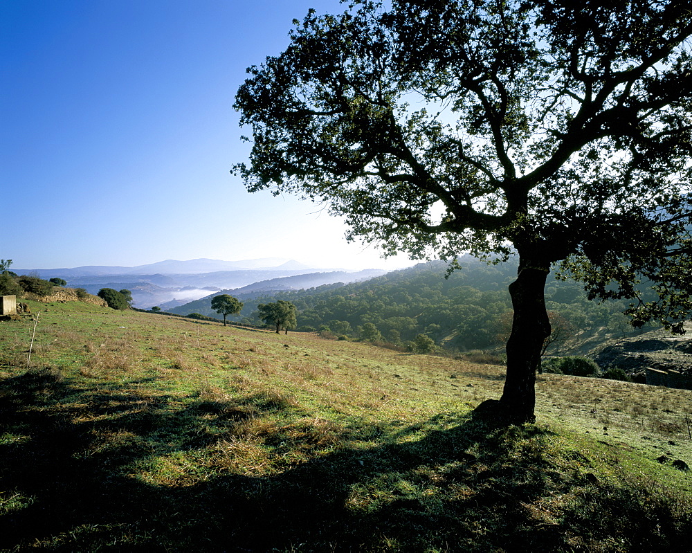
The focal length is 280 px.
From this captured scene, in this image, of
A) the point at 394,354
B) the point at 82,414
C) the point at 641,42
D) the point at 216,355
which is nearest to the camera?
the point at 82,414

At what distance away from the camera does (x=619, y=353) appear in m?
48.3

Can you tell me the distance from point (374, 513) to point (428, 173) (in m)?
8.81

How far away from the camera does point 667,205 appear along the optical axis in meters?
7.06

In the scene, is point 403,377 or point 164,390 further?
point 403,377

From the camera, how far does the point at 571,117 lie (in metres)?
8.96

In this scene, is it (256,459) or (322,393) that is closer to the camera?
(256,459)

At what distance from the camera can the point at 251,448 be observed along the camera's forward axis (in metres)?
4.62

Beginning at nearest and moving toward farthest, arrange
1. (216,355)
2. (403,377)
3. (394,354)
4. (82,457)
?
(82,457), (216,355), (403,377), (394,354)

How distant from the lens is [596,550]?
3.18 meters

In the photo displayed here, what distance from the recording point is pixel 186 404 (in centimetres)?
638

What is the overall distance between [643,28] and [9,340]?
78.9 feet

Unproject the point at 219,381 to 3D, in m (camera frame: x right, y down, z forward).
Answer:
(-3.89, 3.21, 8.71)

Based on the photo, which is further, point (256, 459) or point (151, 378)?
point (151, 378)

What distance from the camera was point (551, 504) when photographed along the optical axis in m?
4.04

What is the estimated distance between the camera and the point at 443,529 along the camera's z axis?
3.34 m

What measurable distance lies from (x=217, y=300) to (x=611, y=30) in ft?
206

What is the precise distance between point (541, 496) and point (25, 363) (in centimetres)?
1336

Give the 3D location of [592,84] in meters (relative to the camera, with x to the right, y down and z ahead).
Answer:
(6.87, -5.36, 7.91)

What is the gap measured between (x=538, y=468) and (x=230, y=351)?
1372cm

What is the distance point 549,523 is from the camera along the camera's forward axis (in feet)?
11.8

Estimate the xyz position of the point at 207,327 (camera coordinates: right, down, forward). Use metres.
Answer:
(-18.93, 7.02, 38.94)

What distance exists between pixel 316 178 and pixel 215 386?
23.6 ft
